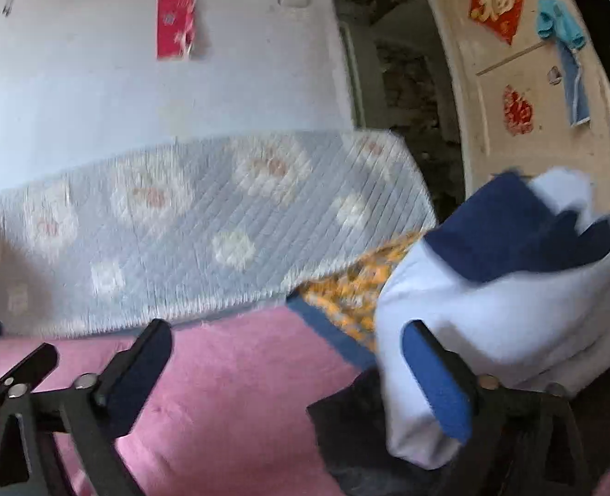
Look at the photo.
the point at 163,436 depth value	0.205 m
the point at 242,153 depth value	0.631 m
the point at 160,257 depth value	0.546 m
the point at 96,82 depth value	0.520 m
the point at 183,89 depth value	0.622 m
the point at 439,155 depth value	2.844 m
